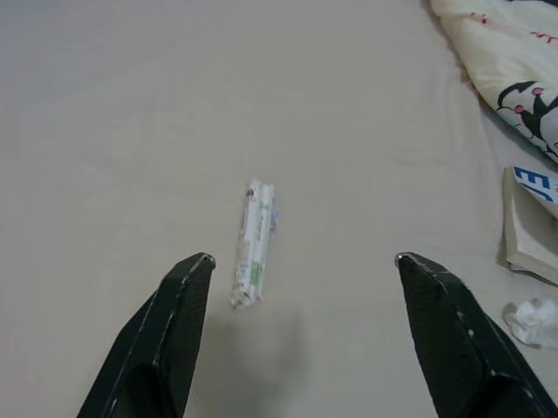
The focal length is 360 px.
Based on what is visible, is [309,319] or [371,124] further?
[371,124]

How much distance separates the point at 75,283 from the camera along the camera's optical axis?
347 mm

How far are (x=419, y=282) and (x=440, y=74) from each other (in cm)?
53.2

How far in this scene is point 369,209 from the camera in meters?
0.403

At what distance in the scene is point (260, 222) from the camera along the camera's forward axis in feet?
1.238

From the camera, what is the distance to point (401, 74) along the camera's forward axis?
53.3cm

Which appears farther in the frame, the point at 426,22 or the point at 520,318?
the point at 426,22

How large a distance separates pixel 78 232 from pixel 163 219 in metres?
0.089

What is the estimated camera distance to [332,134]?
0.462 m

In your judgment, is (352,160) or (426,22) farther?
(426,22)

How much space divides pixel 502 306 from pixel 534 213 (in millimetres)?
115

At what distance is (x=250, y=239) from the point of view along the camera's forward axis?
0.365m

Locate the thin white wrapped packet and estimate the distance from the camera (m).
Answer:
(253, 242), 0.363 m

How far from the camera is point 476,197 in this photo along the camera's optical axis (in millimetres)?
416

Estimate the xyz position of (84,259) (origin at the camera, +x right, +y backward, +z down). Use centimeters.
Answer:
(-20.0, -36.0, 5.2)

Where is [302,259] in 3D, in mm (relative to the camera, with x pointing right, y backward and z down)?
(22, -367, 54)

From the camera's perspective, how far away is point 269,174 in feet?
1.387
